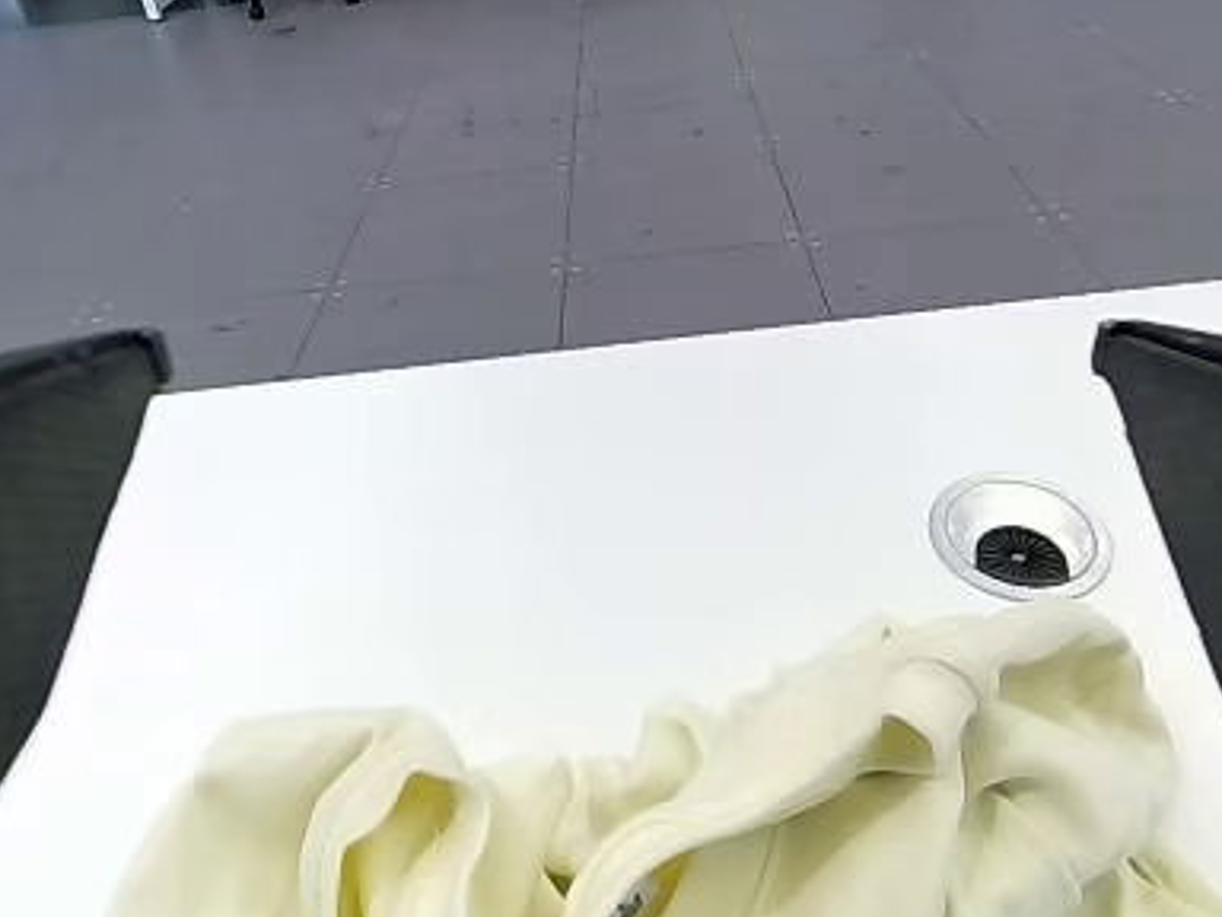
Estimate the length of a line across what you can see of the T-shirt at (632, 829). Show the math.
Physical size ≈ 29.4 cm
Endpoints: (151, 829), (1156, 829)
Size in the image = 1156 − 151 = 1005 px
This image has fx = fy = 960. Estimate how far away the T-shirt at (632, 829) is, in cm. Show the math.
Depth = focal length × physical size / size in the image = 960 × 29.4 / 1005 = 28.1 cm
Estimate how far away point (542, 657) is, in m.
0.340
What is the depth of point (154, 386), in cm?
9.6
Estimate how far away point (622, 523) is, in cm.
39.2
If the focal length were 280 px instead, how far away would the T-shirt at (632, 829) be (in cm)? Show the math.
Depth = focal length × physical size / size in the image = 280 × 29.4 / 1005 = 8.2 cm
